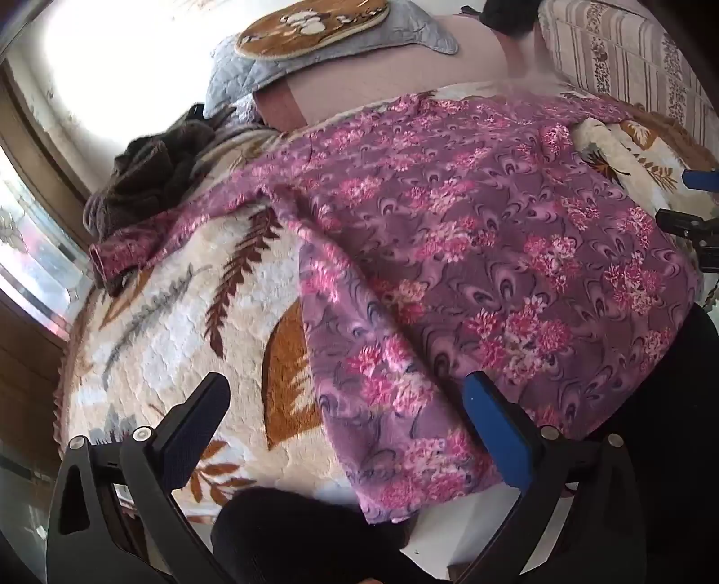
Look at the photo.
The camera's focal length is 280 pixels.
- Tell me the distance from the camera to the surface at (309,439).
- Approximately 0.163m.
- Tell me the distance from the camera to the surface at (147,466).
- Approximately 0.045m.
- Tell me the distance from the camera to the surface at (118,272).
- Approximately 0.322m.
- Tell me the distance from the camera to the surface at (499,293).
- Approximately 0.160m.
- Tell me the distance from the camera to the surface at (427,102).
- Approximately 0.353m.
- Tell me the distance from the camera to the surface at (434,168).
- Approximately 0.249m.
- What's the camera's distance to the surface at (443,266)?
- Approximately 0.182m.
